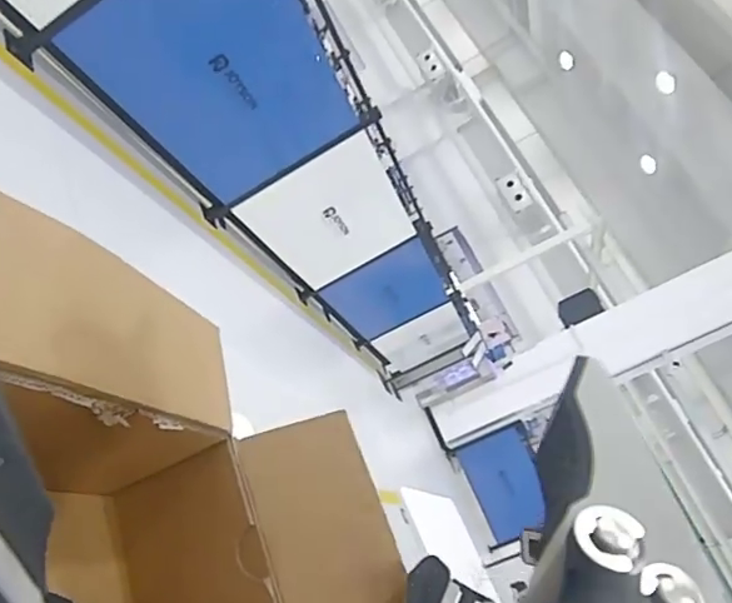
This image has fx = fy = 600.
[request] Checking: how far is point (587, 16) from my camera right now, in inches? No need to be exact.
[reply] 246 in
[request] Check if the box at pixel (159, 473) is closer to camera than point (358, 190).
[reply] yes
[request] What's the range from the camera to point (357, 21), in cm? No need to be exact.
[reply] 700 cm
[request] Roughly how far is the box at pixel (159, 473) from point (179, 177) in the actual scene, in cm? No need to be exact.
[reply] 279 cm
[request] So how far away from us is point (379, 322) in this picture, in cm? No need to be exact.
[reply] 507 cm
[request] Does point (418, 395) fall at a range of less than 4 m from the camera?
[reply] no
